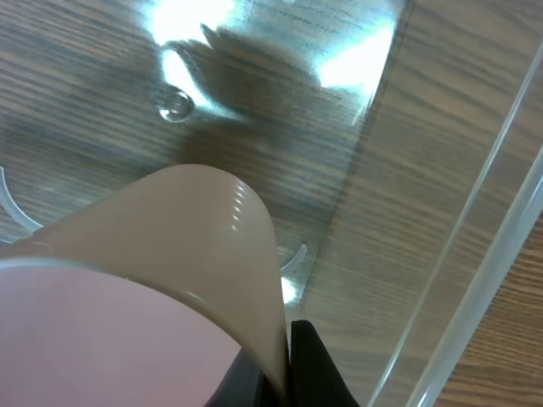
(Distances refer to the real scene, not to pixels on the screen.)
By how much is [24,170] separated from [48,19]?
0.07 meters

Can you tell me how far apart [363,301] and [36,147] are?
0.17 m

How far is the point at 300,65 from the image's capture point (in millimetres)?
162

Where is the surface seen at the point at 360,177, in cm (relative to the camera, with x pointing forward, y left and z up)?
(17.8, -4.1, 1.2)

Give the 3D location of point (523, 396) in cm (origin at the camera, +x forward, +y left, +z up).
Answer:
(22.3, -14.7, -11.3)

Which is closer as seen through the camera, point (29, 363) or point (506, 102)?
point (29, 363)

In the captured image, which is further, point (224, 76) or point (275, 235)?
point (275, 235)

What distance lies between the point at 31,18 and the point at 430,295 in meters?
0.22

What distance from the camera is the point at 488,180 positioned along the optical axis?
17.9 cm

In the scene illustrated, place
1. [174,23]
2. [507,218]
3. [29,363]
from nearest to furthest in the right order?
[29,363] → [174,23] → [507,218]

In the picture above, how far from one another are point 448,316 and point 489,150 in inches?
3.53

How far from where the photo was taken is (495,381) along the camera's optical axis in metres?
0.22

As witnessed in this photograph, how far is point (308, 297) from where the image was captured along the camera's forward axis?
0.20m

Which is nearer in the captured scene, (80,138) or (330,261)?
(80,138)

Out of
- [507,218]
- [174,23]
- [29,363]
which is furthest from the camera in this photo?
[507,218]

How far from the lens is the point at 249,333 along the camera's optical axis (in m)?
0.07

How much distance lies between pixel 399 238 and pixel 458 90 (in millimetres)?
73

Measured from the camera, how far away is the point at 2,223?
0.19m

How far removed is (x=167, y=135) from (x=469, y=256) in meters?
0.16

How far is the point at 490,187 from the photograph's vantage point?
0.18 m

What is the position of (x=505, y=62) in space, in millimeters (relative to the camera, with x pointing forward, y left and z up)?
(162, -100, 60)

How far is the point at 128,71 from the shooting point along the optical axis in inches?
6.40

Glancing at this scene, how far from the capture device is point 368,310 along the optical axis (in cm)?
20.3
